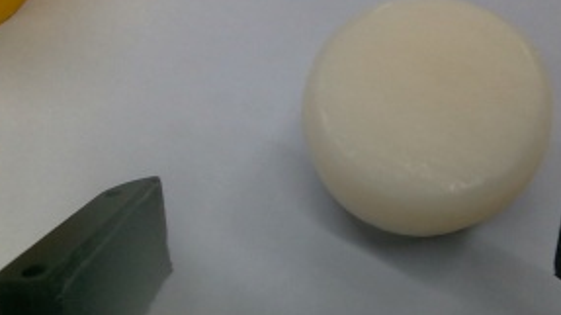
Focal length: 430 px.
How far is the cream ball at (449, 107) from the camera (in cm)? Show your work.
Real size ≈ 6.2 cm
Edge pixels: (312, 153), (546, 75)
Size in the image = √((546 − 312)² + (153 − 75)²) = 247 px
Distance from the camera = focal length × real size ÷ size in the image = 430 × 6.2 ÷ 247 = 10.8 cm
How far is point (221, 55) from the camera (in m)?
0.161
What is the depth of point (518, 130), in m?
0.102
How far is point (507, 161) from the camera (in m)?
0.101
